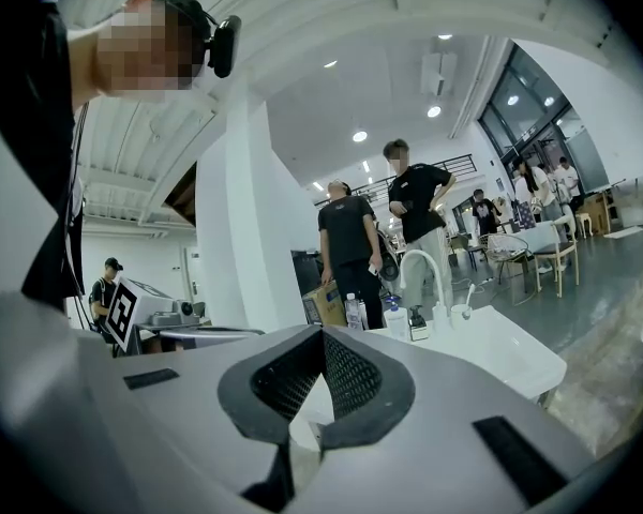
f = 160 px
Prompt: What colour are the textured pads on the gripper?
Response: Black.

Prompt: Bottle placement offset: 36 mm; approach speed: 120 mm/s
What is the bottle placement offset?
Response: The bottle placement offset is 36 mm.

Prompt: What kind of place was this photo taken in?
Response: It was taken indoors, in a large, bright room with white walls and a high ceiling.

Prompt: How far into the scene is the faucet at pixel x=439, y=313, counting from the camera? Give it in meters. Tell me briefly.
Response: In camera coordinates, the faucet at pixel x=439, y=313 has a depth of 0.53 meters.

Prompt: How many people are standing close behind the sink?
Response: Two people.

